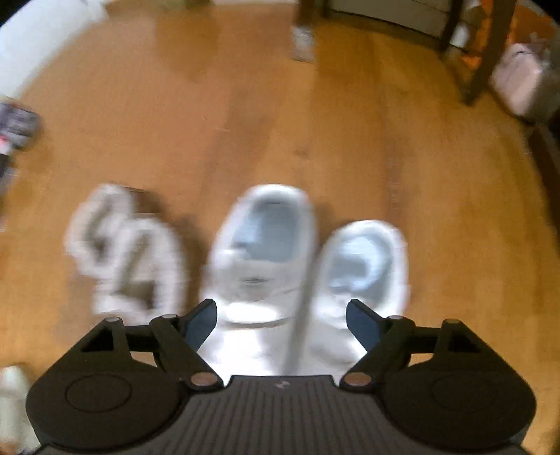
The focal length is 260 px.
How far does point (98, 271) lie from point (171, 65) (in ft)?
1.682

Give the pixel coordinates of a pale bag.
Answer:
(522, 84)

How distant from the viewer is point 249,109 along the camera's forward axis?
0.394 meters

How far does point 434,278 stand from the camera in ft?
0.949

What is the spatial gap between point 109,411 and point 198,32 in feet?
2.718

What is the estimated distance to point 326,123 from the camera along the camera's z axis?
38.1 centimetres

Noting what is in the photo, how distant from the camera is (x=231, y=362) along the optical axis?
203 millimetres

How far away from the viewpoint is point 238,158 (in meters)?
0.355

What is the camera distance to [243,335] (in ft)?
0.665

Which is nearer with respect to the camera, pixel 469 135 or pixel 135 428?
pixel 135 428

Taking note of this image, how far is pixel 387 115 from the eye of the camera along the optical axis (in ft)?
1.288

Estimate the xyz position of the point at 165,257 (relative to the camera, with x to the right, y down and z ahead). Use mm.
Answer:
(-102, 13, 219)

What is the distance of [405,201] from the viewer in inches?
12.95

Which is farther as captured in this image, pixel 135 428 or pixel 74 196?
pixel 74 196

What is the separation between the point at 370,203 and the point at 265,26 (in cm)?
59.6

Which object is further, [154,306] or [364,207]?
[364,207]

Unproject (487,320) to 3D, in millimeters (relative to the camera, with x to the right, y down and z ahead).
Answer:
(283, 105, 263)

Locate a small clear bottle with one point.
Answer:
(302, 41)

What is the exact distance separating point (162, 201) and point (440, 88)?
62.0cm
